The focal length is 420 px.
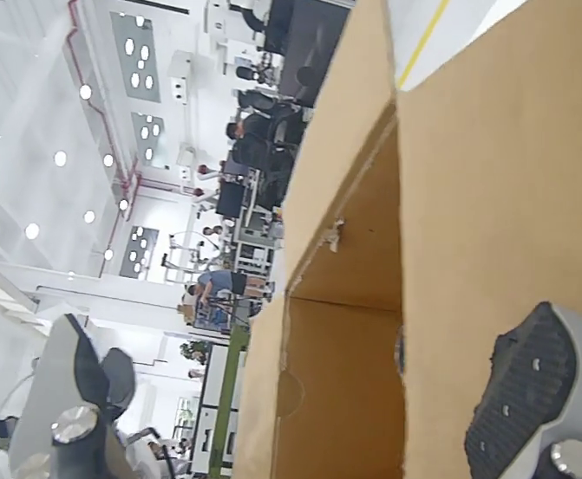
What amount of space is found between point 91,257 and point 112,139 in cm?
194.6

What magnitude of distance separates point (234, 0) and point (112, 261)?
4590 mm

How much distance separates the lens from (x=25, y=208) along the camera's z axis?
5699 mm

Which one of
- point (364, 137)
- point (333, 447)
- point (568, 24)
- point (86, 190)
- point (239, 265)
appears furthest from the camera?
point (86, 190)

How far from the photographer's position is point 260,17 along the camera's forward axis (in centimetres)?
348.8

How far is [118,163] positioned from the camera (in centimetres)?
699.6

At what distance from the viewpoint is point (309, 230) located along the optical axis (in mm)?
374

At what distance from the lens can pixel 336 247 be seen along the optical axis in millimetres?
356

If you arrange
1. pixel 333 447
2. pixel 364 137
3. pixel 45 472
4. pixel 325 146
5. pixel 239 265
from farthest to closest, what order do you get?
pixel 239 265
pixel 333 447
pixel 325 146
pixel 364 137
pixel 45 472

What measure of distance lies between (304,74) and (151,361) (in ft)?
16.18

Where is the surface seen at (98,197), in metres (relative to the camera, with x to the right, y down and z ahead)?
(-3.160, -0.672, 6.879)

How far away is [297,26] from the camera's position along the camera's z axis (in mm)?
3356

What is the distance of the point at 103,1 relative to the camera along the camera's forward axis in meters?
6.21

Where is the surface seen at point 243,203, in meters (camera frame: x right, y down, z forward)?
(-0.560, -0.378, 4.726)

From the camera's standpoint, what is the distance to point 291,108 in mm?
4212

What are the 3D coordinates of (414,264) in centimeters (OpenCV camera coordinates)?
(5.3, 1.1, 18.2)

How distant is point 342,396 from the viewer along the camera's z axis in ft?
1.44

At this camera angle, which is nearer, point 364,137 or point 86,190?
point 364,137

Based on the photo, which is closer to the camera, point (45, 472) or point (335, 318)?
point (45, 472)

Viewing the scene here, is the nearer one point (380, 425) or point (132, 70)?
point (380, 425)

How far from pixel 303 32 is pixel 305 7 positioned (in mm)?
179

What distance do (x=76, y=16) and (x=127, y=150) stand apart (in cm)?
192.5

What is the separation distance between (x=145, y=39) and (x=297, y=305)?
22.801 ft
